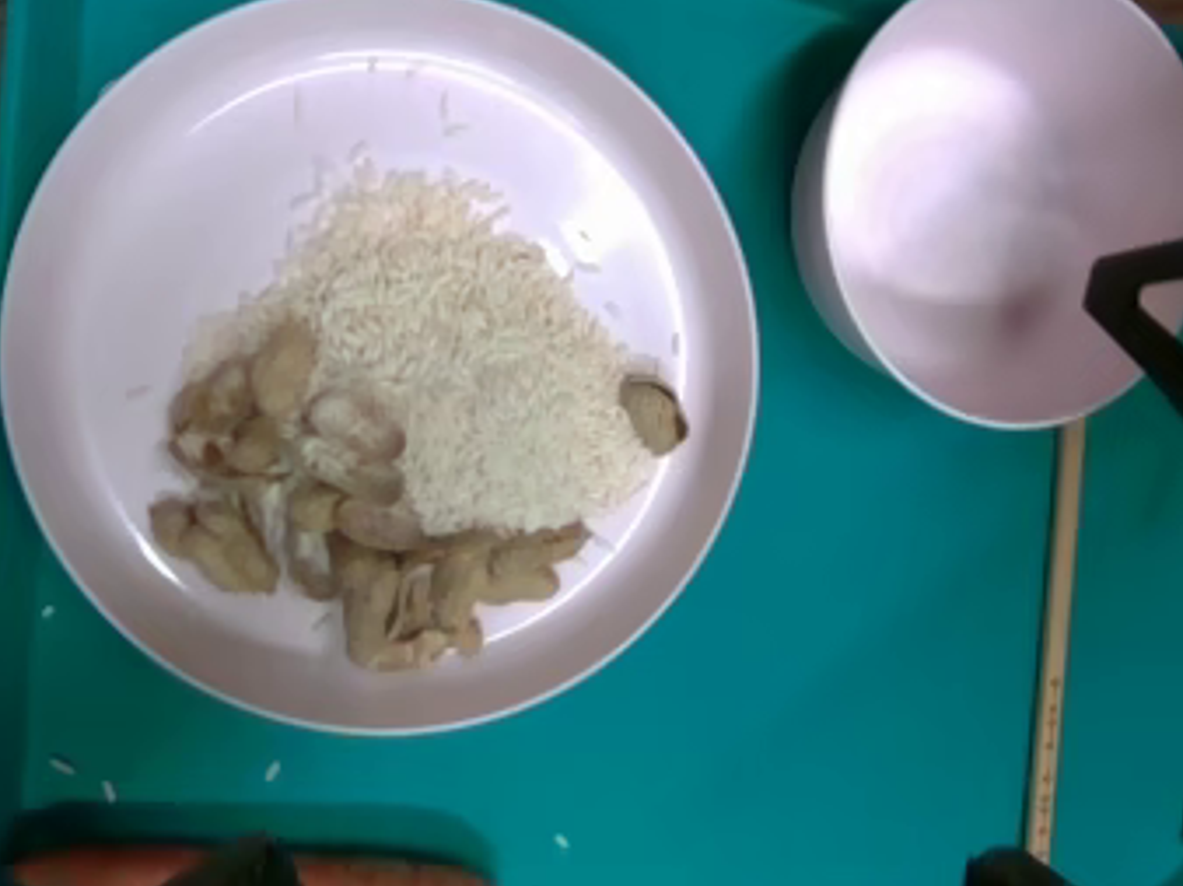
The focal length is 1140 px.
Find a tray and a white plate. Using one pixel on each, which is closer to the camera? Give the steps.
Tray: at (726, 814), depth ≈ 34.9 cm
White plate: at (407, 78), depth ≈ 28.5 cm
Comparison: 28.5 < 34.9
Closer: white plate
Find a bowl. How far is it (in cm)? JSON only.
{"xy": [1006, 155], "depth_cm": 33.9}
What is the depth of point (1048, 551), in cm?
36.8
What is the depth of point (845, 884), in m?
0.365
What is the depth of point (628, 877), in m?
0.343
